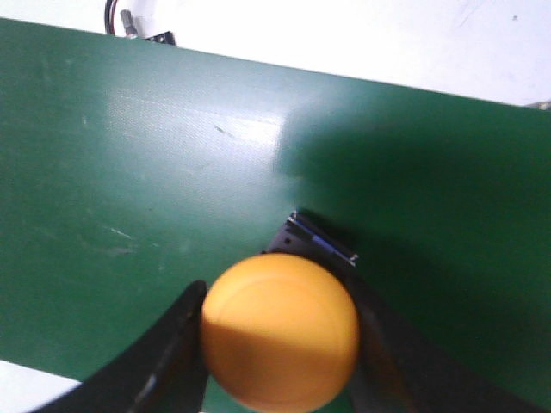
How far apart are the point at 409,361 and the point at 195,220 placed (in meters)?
0.117

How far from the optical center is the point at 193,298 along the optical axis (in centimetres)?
10.0

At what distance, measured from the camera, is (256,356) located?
0.305 ft

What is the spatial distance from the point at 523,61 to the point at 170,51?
0.584 feet

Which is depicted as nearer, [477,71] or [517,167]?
[517,167]

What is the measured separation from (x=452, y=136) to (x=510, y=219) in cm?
3.8

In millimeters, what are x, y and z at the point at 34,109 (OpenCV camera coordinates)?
(-100, -37, 180)

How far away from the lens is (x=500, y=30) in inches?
8.70

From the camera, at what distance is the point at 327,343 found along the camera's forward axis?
92 mm

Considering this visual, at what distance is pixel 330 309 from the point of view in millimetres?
94

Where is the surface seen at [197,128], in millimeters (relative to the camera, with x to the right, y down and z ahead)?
(-31, -28, 172)

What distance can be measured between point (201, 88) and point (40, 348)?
134 mm

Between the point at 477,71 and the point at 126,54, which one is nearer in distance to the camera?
the point at 126,54

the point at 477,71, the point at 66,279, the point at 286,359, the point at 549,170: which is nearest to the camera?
the point at 286,359

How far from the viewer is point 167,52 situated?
0.171 m

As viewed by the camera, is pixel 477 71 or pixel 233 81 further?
pixel 477 71

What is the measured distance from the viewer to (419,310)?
0.168 metres

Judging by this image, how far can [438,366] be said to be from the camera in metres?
0.073

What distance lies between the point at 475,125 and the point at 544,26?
0.106m

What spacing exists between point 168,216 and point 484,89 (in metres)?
0.173

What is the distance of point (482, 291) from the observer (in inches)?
6.47

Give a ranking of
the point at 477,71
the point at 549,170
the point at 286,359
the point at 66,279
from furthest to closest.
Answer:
the point at 477,71 → the point at 66,279 → the point at 549,170 → the point at 286,359

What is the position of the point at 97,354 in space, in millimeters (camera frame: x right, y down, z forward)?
(-76, 69, 185)
